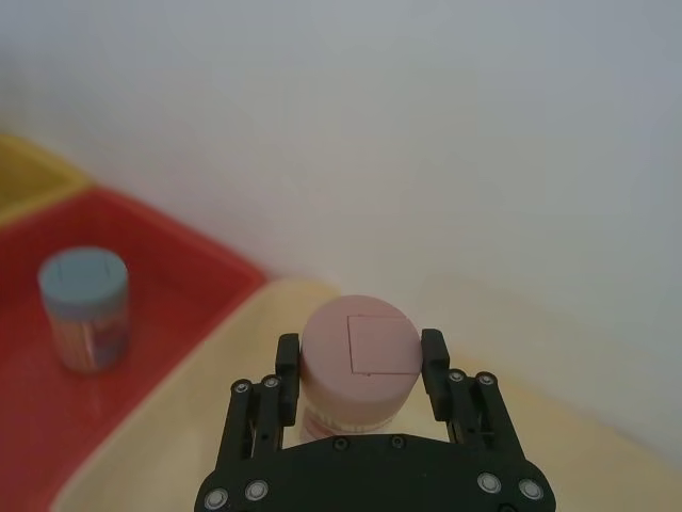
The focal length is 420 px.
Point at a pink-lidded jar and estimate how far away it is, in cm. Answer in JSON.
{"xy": [356, 346], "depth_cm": 15.7}
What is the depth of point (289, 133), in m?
0.285
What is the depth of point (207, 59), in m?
0.278
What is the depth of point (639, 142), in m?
0.207
